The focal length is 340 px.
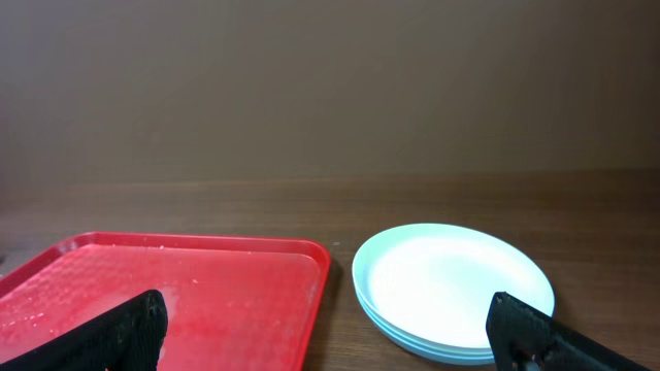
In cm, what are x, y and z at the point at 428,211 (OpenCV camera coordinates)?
(14.9, 4.0, 49.0)

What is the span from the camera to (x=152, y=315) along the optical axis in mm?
87

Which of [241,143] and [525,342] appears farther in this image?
[241,143]

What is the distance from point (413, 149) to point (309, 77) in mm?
216

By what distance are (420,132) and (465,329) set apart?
0.35 metres

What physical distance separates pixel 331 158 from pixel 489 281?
350 millimetres

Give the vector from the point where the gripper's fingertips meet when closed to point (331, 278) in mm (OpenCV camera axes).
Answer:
(5, 72, 284)

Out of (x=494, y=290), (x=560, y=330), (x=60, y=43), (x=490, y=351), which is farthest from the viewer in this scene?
(x=60, y=43)

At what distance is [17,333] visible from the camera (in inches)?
13.60

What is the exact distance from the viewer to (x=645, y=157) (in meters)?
0.53

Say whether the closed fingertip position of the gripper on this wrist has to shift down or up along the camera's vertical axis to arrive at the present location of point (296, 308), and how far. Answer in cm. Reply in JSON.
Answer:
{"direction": "down", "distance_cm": 9.3}

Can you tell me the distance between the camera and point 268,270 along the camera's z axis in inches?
15.75

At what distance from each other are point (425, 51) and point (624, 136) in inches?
13.45

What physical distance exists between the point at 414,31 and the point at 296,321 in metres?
0.43

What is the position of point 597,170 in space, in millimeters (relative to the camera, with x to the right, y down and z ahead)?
(451, -23, 552)

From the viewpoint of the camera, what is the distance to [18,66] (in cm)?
63.5

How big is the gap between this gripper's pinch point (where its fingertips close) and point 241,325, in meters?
0.27

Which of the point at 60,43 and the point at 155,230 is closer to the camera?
the point at 155,230

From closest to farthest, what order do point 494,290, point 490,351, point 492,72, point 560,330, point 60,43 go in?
point 560,330, point 490,351, point 494,290, point 492,72, point 60,43

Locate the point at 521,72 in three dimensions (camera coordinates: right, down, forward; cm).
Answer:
(29.5, -16.9, 50.3)

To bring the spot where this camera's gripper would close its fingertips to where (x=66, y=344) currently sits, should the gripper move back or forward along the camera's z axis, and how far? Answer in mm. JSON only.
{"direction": "back", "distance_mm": 32}

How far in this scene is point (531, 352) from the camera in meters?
0.07

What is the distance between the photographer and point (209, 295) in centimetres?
37.1

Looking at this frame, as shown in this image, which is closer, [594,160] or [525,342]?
[525,342]

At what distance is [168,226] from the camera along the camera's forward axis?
526mm

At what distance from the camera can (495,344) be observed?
0.09 metres

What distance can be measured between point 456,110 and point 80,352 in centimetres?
56.7
